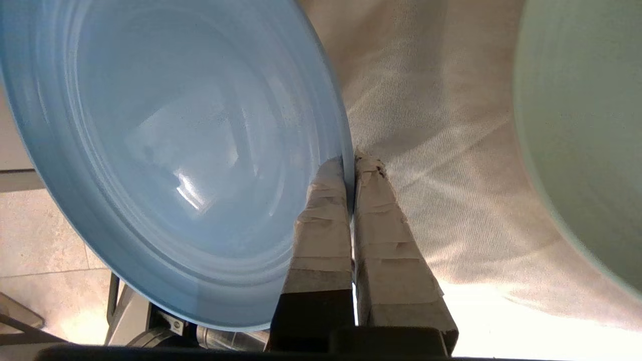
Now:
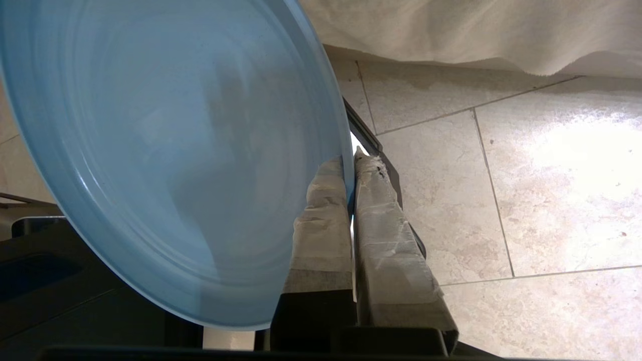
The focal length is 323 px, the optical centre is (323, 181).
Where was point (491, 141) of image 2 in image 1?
hidden
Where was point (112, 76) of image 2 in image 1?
out of view
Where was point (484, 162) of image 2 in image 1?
hidden
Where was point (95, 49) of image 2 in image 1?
out of view
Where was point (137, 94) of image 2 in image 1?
out of view
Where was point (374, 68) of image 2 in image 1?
hidden
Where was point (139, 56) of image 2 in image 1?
out of view
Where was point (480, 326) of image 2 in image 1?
out of view
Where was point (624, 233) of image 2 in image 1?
out of view
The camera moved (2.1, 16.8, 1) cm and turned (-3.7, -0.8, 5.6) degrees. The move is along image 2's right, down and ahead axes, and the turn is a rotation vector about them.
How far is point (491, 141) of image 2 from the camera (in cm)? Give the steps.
Same point in image 1: hidden, so can't triangulate
Estimated depth ≈ 58.6 cm
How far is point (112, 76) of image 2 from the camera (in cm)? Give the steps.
Same point in image 1: out of view, so can't triangulate
Estimated depth ≈ 16.2 cm
